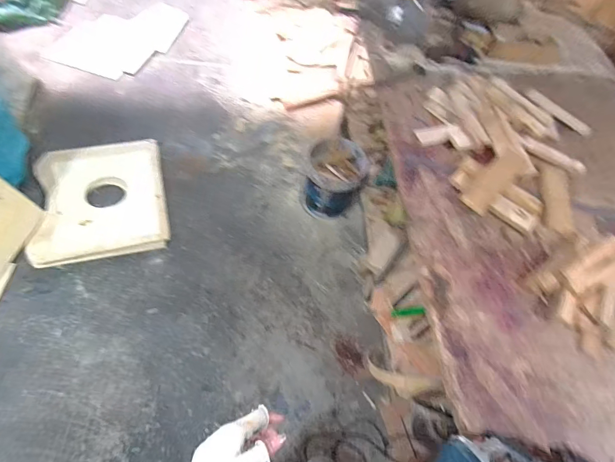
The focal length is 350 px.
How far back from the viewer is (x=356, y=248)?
1670 mm

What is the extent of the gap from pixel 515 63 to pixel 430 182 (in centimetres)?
86.1

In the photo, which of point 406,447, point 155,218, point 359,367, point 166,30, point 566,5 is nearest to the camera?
point 406,447

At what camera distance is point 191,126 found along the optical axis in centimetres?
189.1

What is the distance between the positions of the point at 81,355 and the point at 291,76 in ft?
5.84

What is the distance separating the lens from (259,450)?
1.499 feet

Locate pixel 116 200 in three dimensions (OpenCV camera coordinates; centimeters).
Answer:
(-86.4, -13.6, 158.4)

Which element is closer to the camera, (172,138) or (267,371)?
(267,371)

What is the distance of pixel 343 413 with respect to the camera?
1.30 meters

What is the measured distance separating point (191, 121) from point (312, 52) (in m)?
0.88

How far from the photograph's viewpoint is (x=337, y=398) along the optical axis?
1331 millimetres

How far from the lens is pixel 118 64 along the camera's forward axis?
195.7 centimetres

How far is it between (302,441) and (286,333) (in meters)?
0.39

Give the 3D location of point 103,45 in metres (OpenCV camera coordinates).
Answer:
(-1.151, -1.045, 1.979)

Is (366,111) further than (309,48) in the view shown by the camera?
No

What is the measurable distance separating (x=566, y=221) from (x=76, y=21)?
8.463 ft

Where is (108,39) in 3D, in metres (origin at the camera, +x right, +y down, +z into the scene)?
(-1.143, -1.100, 2.012)

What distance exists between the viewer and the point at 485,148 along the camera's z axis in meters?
1.05

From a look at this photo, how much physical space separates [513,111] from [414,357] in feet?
2.80

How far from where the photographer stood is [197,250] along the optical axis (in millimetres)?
1560

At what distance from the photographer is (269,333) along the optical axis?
1419 mm

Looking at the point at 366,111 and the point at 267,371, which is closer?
the point at 267,371

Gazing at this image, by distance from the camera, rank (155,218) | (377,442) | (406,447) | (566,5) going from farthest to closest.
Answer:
1. (566,5)
2. (155,218)
3. (377,442)
4. (406,447)
